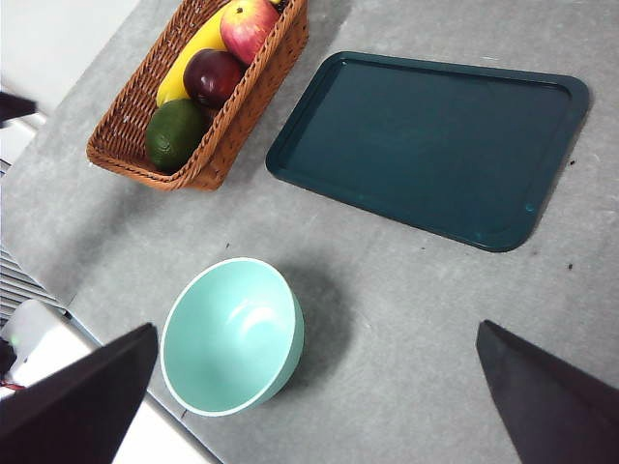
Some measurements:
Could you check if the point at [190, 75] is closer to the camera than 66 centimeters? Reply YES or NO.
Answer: YES
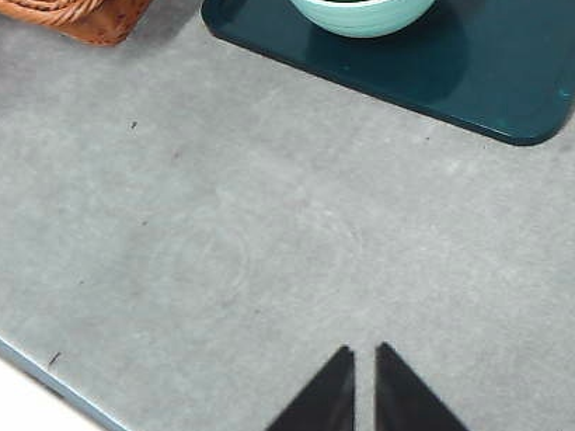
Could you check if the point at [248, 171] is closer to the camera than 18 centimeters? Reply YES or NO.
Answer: NO
